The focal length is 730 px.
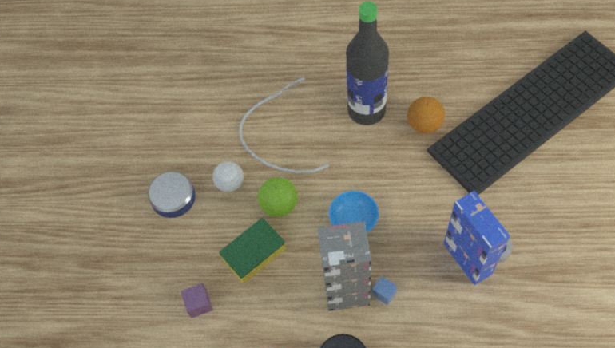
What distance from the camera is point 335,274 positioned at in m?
1.11

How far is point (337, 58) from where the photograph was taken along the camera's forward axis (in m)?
1.52

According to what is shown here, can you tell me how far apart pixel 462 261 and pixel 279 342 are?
34.5 cm

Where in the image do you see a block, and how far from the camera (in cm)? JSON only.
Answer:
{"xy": [196, 300], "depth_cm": 125.3}

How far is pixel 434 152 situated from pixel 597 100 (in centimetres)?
34.4

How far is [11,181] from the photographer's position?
1.43 m

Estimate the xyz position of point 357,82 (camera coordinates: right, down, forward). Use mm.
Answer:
(90, -165, 1320)

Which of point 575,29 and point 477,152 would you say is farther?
point 575,29

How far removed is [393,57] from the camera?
59.57 inches

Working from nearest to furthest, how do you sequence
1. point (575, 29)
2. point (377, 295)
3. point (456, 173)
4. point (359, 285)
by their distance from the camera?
point (359, 285)
point (377, 295)
point (456, 173)
point (575, 29)

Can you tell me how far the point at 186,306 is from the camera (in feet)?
4.10

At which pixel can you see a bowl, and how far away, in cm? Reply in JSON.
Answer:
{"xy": [354, 209], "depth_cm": 135.3}

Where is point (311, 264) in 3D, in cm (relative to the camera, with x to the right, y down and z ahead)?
(0.6, 16.3, 131.3)

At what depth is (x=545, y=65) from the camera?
4.789ft

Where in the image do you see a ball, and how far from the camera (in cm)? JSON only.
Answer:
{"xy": [228, 176], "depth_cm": 134.6}

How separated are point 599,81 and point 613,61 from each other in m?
0.06

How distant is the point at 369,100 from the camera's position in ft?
4.47

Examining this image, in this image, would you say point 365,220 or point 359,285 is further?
point 365,220

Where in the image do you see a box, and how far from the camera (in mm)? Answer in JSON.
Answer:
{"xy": [346, 265], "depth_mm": 1083}

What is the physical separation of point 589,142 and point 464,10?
0.39m

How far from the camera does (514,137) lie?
1.39 m
